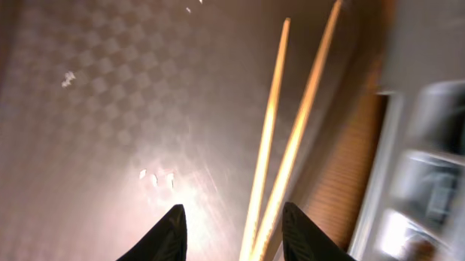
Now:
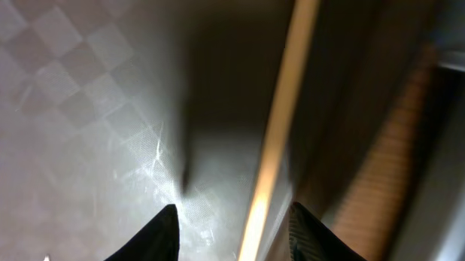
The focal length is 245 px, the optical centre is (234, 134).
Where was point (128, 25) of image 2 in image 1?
[244, 62]
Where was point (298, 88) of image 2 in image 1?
[314, 97]
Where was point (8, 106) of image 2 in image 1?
[184, 90]
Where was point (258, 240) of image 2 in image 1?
[287, 179]
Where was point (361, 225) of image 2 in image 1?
[346, 180]
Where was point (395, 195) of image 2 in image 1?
[365, 163]
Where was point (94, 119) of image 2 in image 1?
[219, 100]
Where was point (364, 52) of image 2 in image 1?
[345, 84]
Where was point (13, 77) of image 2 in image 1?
[191, 78]
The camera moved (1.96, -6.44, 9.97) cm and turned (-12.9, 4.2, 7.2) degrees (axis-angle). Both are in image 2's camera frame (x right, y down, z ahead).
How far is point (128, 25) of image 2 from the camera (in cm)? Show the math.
In image 1: (244, 62)
Lens distortion: small
Without the rotation = (244, 62) rotated by (12.9, -4.2, -7.2) degrees = (212, -3)
Parallax in x = 212 - 128 = 84 px
Pixels from centre = 212 - 234 = -22 px
Depth = (focal length × move right - pixels from centre × move ahead) / parallax = (245 × 1.96 - (-22) × 9.97) / 84 = (480.2 - (-219.34)) / 84 = 699.54 / 84 = 8.3 cm
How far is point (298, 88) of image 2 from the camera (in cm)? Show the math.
In image 1: (314, 97)
Lens distortion: small
Without the rotation = (314, 97) rotated by (12.9, -4.2, -7.2) degrees = (290, 30)
Parallax in y = 30 - 88 = -58 px
Pixels from centre = 30 - 134 = -104 px
Depth = (focal length × move down - pixels from centre × move ahead) / parallax = (245 × (-6.44) - (-104) × 9.97) / (-58) = (-1577.8 - (-1036.88)) / (-58) = -540.92 / (-58) = 9.3 cm
